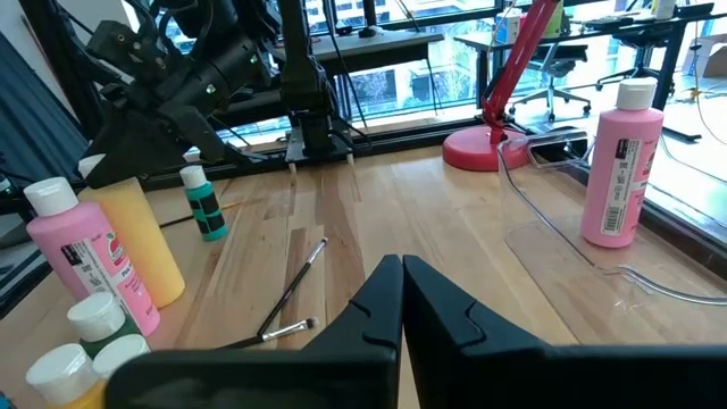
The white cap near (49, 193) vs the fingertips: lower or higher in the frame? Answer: Higher.
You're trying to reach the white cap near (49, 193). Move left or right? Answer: Left.
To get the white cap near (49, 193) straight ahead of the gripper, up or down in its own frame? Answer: Down.
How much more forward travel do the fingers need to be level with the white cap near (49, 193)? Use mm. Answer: Around 169 millimetres.
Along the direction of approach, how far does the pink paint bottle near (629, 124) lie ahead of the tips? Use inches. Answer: Around 9.1 inches.
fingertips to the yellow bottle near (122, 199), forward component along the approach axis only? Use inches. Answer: Around 8.6 inches.
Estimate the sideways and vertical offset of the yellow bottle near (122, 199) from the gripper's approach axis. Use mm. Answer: Left by 238 millimetres; down by 57 millimetres.
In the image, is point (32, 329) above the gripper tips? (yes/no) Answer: No.
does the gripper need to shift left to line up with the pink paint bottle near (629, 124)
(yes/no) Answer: No.
